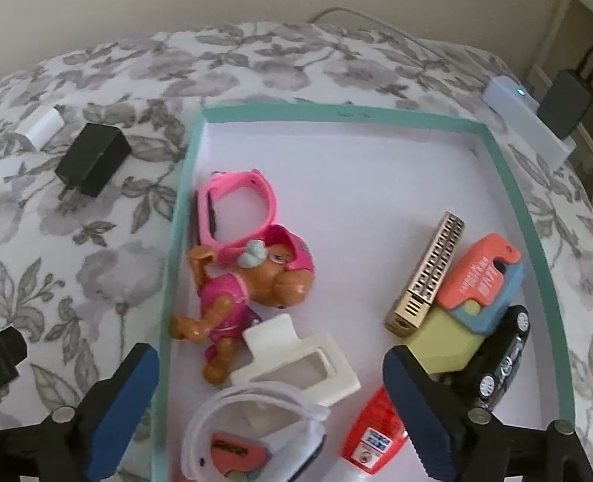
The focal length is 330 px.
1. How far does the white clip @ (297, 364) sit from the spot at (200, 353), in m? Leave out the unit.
0.057
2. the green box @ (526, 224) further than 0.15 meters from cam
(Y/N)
Y
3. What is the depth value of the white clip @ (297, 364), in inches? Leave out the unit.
5.5
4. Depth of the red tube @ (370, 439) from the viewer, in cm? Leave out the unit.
12.9
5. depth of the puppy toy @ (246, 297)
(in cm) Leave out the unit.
14.8
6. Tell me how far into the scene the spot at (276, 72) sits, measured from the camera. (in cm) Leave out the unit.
29.3
